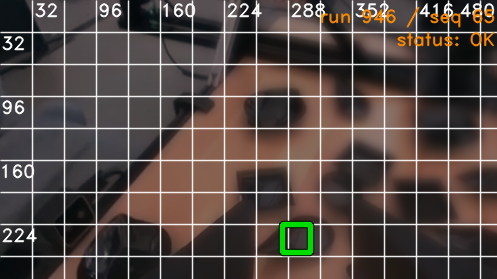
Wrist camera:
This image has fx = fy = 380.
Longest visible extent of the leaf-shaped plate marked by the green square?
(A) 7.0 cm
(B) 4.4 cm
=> (A)
